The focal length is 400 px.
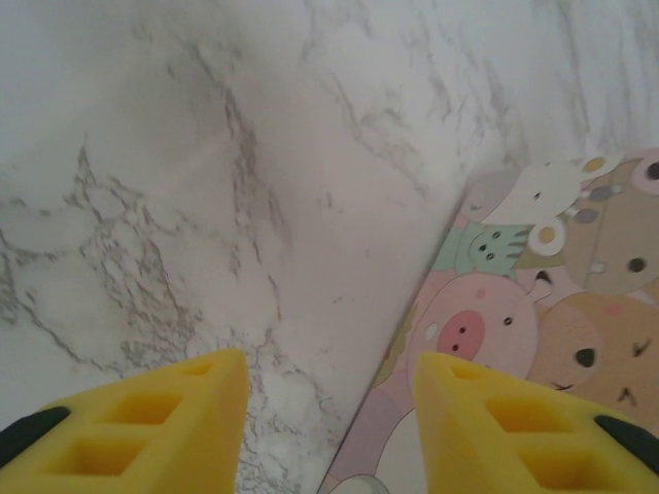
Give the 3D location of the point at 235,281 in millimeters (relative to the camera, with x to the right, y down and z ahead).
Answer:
(-36, 14, 158)

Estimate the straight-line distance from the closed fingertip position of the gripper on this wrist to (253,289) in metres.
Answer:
0.07

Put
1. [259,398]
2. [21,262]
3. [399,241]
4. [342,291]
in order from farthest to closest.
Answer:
[399,241] → [342,291] → [259,398] → [21,262]

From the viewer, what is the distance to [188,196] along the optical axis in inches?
5.80

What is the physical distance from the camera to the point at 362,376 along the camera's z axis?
194 mm

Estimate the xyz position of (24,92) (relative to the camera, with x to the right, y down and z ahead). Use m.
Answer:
(-0.091, -0.046, 0.120)

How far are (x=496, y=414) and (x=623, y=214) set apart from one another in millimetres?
134

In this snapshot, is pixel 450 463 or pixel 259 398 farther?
pixel 259 398

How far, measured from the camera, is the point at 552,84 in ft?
0.99

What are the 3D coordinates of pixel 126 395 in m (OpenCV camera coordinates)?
(-0.035, 0.026, 0.070)

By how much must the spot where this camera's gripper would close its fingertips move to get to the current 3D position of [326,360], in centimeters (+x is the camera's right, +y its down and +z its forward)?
(-0.1, 2.2, 8.7)

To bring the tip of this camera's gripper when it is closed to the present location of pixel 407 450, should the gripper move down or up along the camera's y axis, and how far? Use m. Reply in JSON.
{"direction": "down", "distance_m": 0.055}

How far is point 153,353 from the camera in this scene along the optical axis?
140 mm

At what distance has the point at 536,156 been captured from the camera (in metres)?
0.29

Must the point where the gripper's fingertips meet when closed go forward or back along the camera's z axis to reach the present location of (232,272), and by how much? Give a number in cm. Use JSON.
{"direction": "forward", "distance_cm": 6.2}

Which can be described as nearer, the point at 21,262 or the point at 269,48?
the point at 21,262

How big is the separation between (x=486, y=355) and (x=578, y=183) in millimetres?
91

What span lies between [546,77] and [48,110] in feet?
1.03

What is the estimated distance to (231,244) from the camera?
15.6 centimetres

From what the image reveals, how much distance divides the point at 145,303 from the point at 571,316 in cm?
15.8

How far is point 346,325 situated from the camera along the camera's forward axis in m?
0.19

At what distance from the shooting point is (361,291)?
0.636 feet

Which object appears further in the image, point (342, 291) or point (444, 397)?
point (342, 291)

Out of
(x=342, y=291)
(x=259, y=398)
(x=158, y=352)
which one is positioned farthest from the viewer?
(x=342, y=291)

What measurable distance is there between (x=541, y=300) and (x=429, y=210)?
0.08m

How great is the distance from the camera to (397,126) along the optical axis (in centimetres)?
20.8

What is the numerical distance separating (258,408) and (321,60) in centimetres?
15.3
